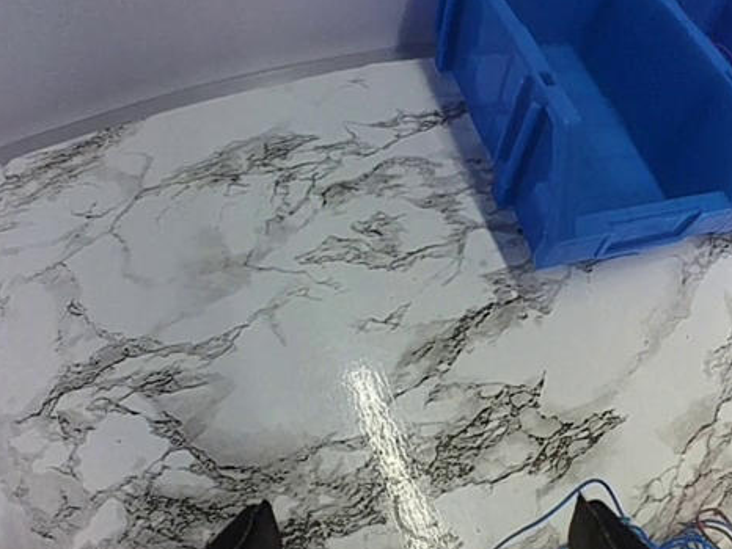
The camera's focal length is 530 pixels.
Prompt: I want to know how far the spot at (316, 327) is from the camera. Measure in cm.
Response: That's 30.4 centimeters.

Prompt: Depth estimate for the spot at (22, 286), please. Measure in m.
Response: I'd say 0.307 meters.

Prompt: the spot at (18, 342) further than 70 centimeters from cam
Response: No.

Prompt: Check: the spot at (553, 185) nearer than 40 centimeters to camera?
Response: Yes.

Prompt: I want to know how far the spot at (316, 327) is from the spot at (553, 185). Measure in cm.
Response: The distance is about 15.4 centimeters.

